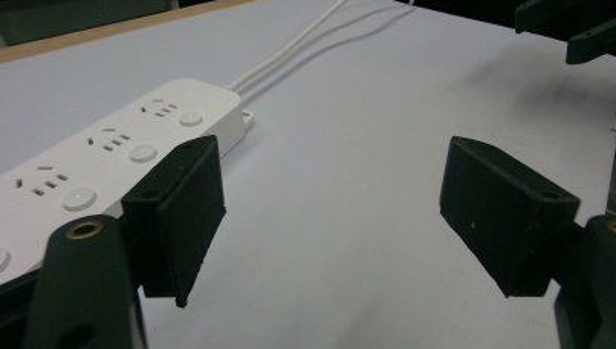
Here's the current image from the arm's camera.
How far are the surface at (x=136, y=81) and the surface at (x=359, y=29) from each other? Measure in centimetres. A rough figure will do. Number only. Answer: 30
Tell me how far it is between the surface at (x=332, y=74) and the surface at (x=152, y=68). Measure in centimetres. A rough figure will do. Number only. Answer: 19
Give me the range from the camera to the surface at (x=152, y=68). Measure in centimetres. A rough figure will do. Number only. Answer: 35
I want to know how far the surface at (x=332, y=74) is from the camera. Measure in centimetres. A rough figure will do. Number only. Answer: 36
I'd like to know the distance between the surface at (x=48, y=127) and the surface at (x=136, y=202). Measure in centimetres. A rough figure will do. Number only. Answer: 26
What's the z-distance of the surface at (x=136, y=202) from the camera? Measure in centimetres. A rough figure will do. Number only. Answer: 7
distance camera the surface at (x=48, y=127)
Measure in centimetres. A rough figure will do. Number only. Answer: 26
